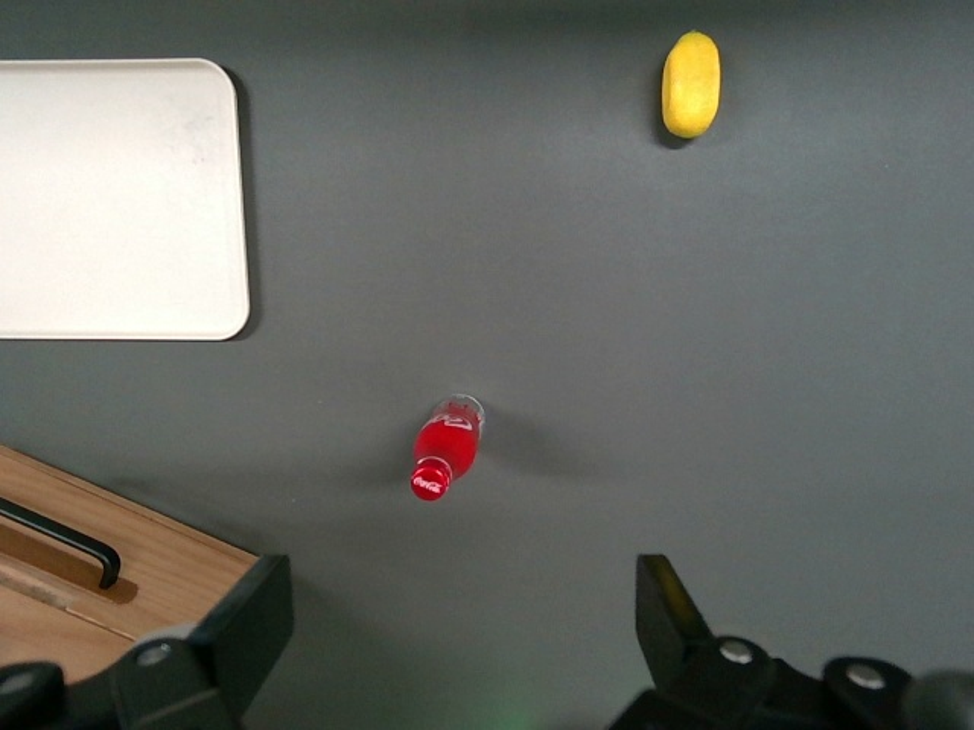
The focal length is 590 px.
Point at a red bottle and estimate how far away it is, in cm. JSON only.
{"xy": [445, 452], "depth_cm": 46.0}
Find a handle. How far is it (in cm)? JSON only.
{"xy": [22, 516], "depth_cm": 52.6}
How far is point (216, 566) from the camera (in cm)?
60.7
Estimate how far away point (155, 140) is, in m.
0.574
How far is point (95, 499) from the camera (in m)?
0.614
